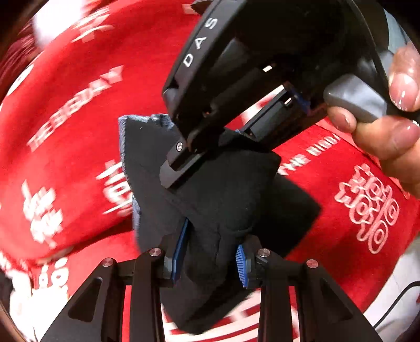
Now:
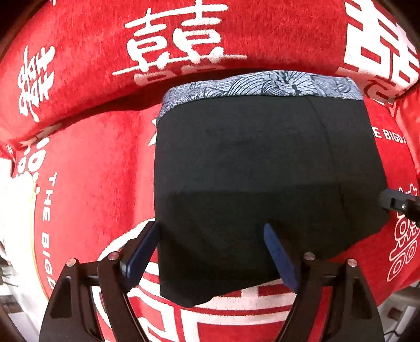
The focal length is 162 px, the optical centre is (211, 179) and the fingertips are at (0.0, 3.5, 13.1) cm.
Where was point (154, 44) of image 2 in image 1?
[123, 188]
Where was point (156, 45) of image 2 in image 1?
[125, 188]
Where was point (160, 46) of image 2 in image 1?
[126, 189]
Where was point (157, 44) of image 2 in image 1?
[125, 188]
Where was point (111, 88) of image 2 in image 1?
[106, 221]
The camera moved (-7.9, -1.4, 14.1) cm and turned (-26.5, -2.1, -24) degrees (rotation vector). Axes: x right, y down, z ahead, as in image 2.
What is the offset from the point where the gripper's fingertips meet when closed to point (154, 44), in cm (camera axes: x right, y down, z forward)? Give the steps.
Same point in image 1: (123, 188)
Lens distortion: too large to triangulate
Depth ~ 16.3 cm
Right of the camera ~ -8.2 cm
Down from the camera ~ -19.3 cm
From the fingertips = (right, down, depth) - fingertips = (-8.2, -19.3, 16.3) - (0.0, 3.5, 13.1) = (-8.2, -22.8, 3.2) cm
Would the fingertips close on that exact spot? no
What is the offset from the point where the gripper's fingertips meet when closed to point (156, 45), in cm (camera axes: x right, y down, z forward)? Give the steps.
Same point in image 1: (125, 188)
Lens distortion: too large to triangulate
Depth ~ 16.4 cm
Right of the camera ~ -7.8 cm
Down from the camera ~ -19.2 cm
From the fingertips = (right, down, depth) - fingertips = (-7.8, -19.2, 16.4) - (0.0, 3.5, 13.1) = (-7.8, -22.7, 3.3) cm
Would the fingertips close on that exact spot? no
